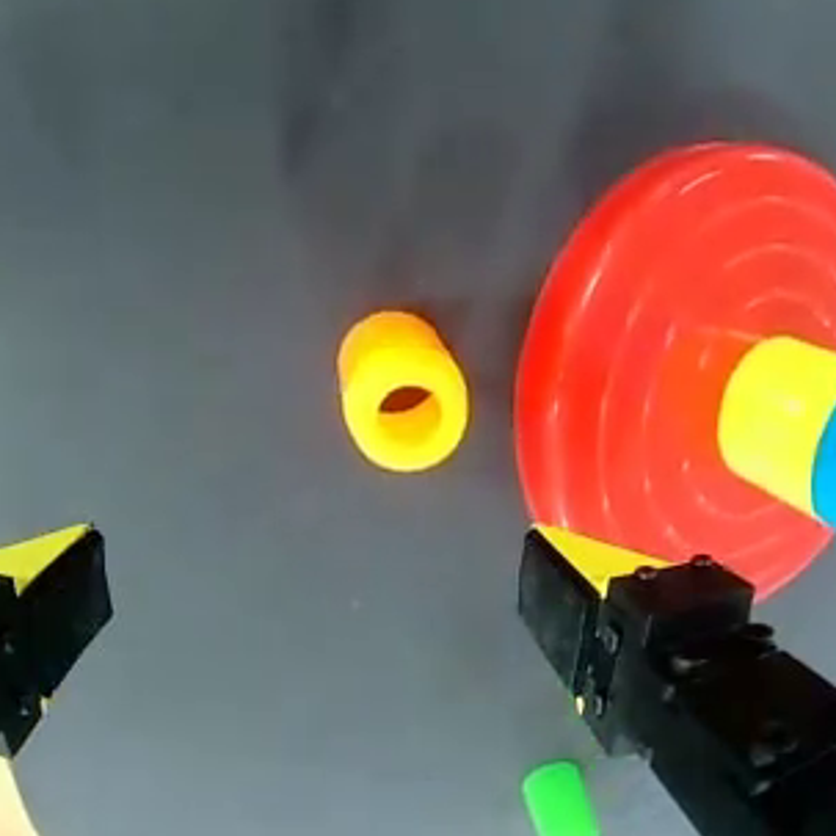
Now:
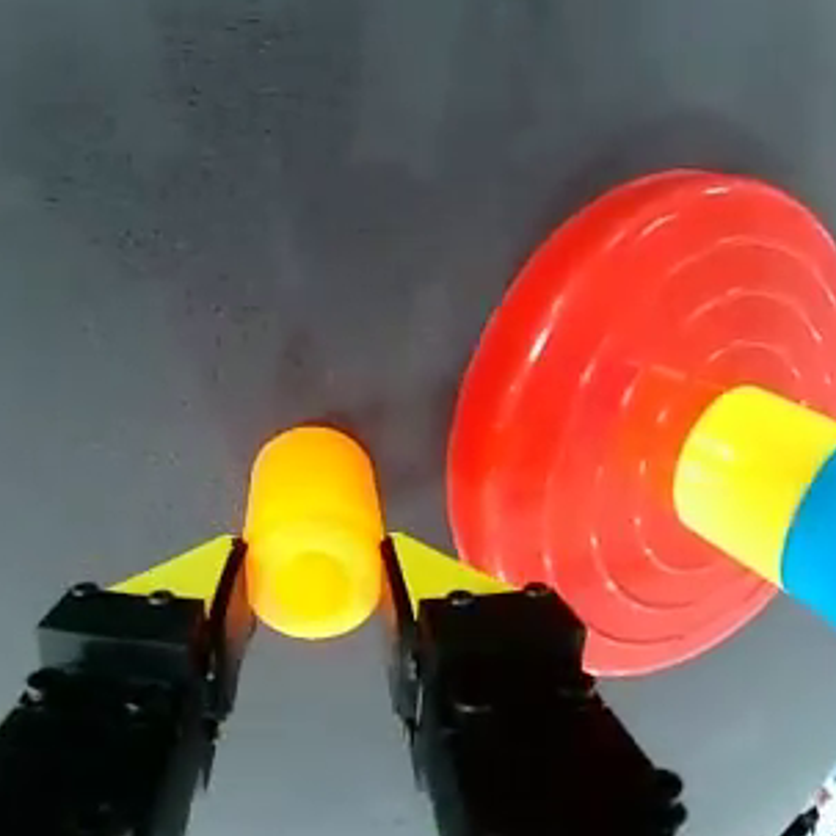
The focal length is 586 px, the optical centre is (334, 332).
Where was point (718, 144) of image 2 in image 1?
[760, 122]
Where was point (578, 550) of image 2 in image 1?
[626, 477]
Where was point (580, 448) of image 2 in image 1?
[630, 376]
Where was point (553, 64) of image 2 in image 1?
[611, 44]
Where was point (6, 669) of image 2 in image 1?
hidden
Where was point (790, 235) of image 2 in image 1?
[824, 204]
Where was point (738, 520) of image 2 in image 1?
[774, 454]
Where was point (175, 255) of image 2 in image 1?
[280, 188]
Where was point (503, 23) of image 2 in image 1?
[568, 7]
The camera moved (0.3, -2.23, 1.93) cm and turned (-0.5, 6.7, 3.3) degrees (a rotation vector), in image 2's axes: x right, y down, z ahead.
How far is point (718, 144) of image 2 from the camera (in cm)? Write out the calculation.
Match in image 1: (760, 122)
Lens distortion: too large to triangulate
Depth ≈ 14.6 cm
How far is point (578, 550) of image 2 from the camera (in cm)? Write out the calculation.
Match in image 1: (626, 477)
Lens distortion: too large to triangulate
Depth ≈ 13.9 cm
